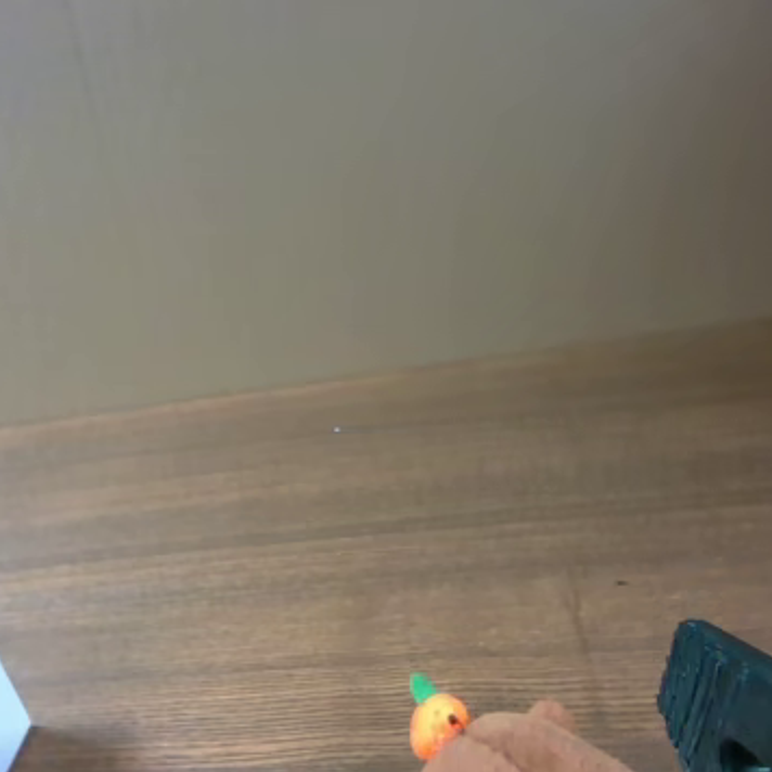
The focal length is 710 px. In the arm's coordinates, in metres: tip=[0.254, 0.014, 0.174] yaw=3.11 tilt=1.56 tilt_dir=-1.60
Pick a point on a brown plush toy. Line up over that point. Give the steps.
Brown plush toy: pixel (521, 747)
Where the gripper would land: below the image
Gap right in the image ≈ 0.035 m
Gap up in the image ≈ 0.065 m
Image right, in the arm's axes = (cos(yaw), sin(yaw)) = (cos(3.11), sin(3.11)) = (-1.000, 0.032)
Image up, in the arm's axes = (-sin(yaw), cos(yaw)) = (-0.032, -1.000)
Move = gap right * image right + gap up * image up = 0.035 * (-1.000, 0.032) + 0.065 * (-0.032, -1.000) = (-0.037, -0.064) m
Target = tip + move = (0.254, 0.014) + (-0.037, -0.064) = (0.217, -0.050) m
Distance to move = sqrt((-0.037)^2 + (-0.064)^2) = 0.074 m
Lined up before moving (within 0.02 m)? 0.074 >= 0.02, so no
